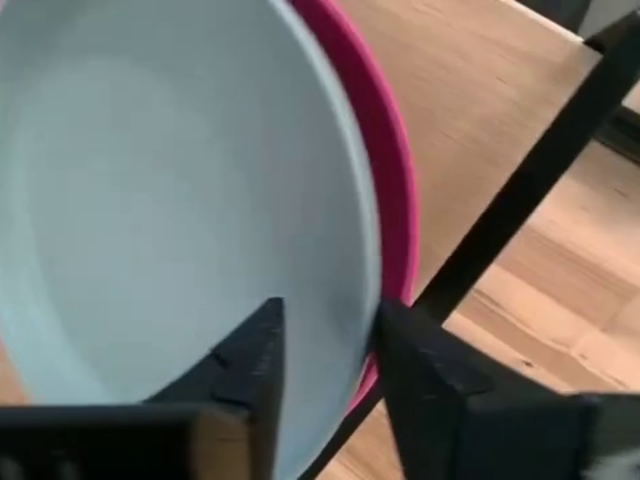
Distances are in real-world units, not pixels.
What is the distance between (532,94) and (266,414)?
14.6 centimetres

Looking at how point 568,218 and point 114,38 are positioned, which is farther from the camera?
point 568,218

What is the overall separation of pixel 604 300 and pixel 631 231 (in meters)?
0.049

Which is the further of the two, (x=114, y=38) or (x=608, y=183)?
(x=608, y=183)

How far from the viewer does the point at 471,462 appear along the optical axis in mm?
60

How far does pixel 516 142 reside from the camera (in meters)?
0.162

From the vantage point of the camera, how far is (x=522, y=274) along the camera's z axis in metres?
0.312

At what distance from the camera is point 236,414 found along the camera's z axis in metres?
0.053

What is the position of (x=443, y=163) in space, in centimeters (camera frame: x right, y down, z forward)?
(4.7, -2.9, 16.9)

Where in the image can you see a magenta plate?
(395, 200)

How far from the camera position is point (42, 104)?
16.7 centimetres

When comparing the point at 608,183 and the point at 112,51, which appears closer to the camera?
the point at 112,51

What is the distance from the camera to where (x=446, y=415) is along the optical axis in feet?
0.218

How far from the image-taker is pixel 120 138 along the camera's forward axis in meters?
0.159

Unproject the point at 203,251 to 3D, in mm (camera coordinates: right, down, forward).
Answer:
(-44, 4, 161)

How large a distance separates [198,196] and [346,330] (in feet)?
0.249

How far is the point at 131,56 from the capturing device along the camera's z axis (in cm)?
14.2

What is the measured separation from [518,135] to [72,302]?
19.8 centimetres
